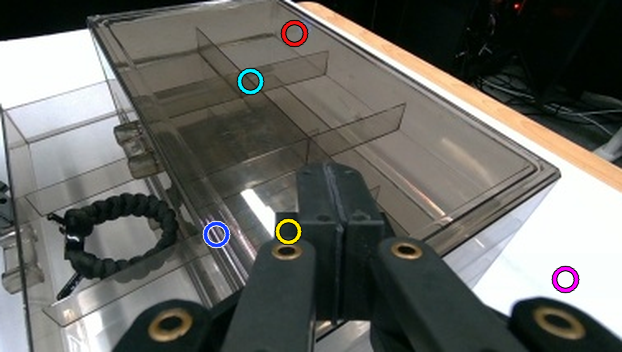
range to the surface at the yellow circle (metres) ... 0.087
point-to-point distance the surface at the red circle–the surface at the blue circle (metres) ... 0.208
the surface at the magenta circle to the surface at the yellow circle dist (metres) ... 0.225
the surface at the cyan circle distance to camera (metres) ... 0.206
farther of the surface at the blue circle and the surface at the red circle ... surface at the red circle
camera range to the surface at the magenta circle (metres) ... 0.232
